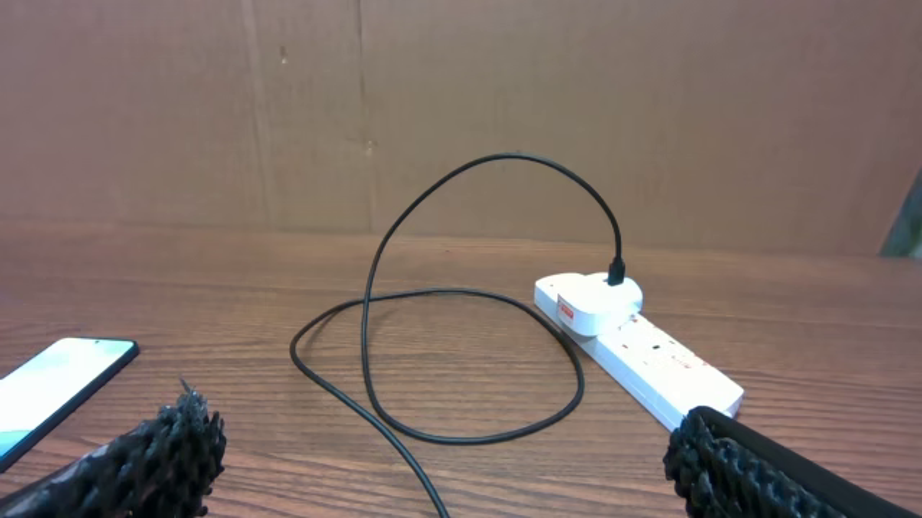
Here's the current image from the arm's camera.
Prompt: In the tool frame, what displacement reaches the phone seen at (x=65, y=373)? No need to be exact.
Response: It's 12 in to the left, 6 in down and 9 in forward.

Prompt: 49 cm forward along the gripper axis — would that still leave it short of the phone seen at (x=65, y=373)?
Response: No

